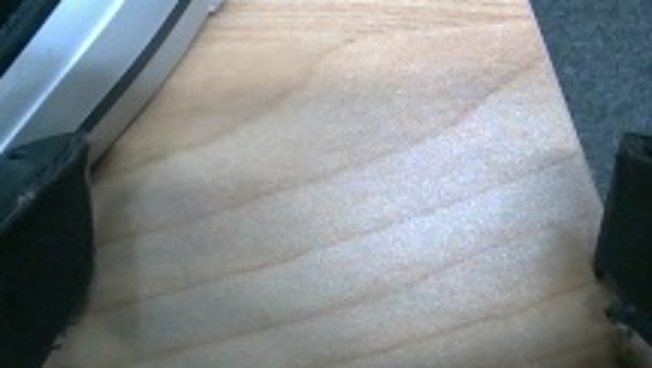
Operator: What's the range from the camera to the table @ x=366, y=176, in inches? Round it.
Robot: Approximately 4 in.
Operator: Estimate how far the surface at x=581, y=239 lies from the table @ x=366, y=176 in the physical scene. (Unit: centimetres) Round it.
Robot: They're about 3 cm apart.
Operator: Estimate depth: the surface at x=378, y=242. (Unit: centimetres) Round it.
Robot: The camera is 10 cm from the surface at x=378, y=242.
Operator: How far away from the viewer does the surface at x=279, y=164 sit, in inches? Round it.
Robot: Approximately 4 in.
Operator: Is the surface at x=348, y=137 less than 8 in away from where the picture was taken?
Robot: Yes
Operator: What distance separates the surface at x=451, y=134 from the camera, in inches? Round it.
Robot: I'd say 4 in.
